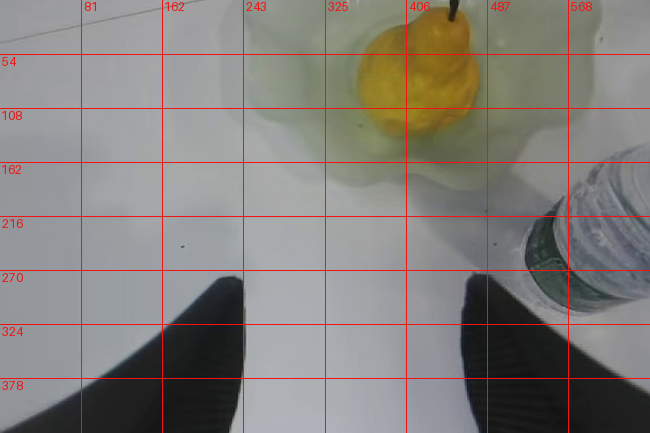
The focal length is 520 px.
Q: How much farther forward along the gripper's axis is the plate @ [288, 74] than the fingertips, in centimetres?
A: 24.5 cm.
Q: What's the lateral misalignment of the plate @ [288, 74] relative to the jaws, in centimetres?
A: 4.0 cm to the left.
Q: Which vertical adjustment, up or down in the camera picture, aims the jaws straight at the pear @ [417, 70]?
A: Up.
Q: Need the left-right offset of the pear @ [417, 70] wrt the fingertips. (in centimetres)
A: 3.8 cm to the right.
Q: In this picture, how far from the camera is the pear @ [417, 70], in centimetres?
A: 29.6 cm.
